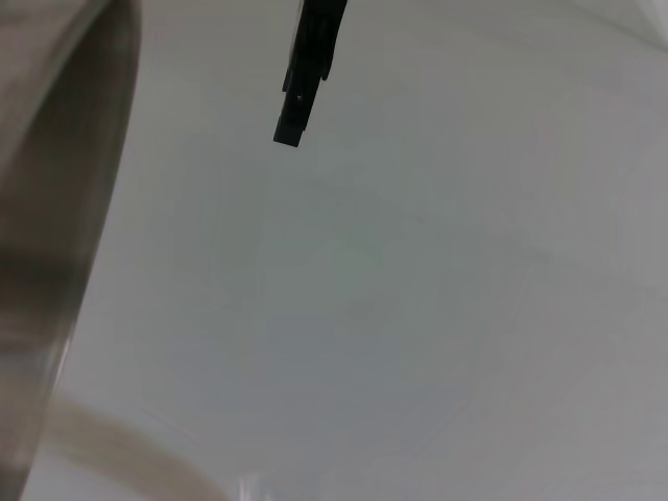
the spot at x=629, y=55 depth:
0.449 m.
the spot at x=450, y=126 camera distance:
0.432 m.
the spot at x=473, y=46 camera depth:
0.438 m.
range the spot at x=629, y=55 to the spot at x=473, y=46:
0.113 m.
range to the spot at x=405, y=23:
0.433 m.
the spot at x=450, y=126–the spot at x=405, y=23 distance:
0.077 m.
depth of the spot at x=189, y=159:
0.413 m.
